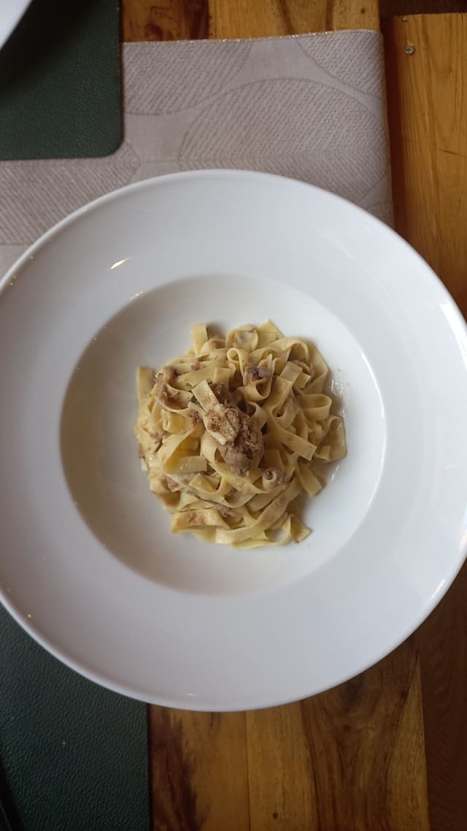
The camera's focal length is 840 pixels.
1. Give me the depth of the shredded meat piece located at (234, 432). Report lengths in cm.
around 40.7 centimetres
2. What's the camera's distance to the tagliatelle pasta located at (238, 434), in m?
around 0.408 metres
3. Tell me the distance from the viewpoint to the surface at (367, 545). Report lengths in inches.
around 15.2 inches
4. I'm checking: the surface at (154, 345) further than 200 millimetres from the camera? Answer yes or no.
yes
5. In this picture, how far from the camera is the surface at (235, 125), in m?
around 0.451 metres
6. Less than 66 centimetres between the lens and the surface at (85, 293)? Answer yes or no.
yes
